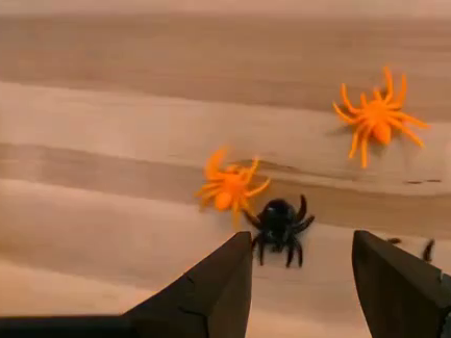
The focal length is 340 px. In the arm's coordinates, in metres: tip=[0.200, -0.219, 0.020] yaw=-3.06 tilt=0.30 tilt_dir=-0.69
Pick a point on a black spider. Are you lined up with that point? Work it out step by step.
Black spider: pixel (279, 223)
Going straight down, the gripper lands at: (315, 224)
Offset right in the image ≈ -0.014 m
Offset up in the image ≈ 0.000 m
Image right, in the arm's axes = (cos(yaw), sin(yaw)) = (cos(-3.06), sin(-3.06)) = (-0.997, -0.082)
Image up, in the arm's axes = (-sin(yaw), cos(yaw)) = (0.082, -0.997)
Move = offset right · image right + offset up · image up = -0.014 · (-0.997, -0.082) + 0.000 · (0.082, -0.997) = (0.014, 0.001) m
New position = tip + move = (0.200, -0.219) + (0.014, 0.001) = (0.214, -0.218) m
Length of the move = √(0.014² + 0.001²) = 0.014 m
Lined up (within 0.02 m)? 0.014 < 0.02, so yes
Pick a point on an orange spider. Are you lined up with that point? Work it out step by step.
Orange spider: pixel (225, 187)
Going straight down, the gripper lands at: (315, 224)
Offset right in the image ≈ -0.036 m
Offset up in the image ≈ 0.014 m
Image right, in the arm's axes = (cos(yaw), sin(yaw)) = (cos(-3.06), sin(-3.06)) = (-0.997, -0.082)
Image up, in the arm's axes = (-sin(yaw), cos(yaw)) = (0.082, -0.997)
Move = offset right · image right + offset up · image up = -0.036 · (-0.997, -0.082) + 0.014 · (0.082, -0.997) = (0.037, -0.011) m
New position = tip + move = (0.200, -0.219) + (0.037, -0.011) = (0.237, -0.230) m
Length of the move = √(0.037² + (-0.011)²) = 0.039 m
Lined up (within 0.02 m)? 0.039 ≥ 0.02, so no
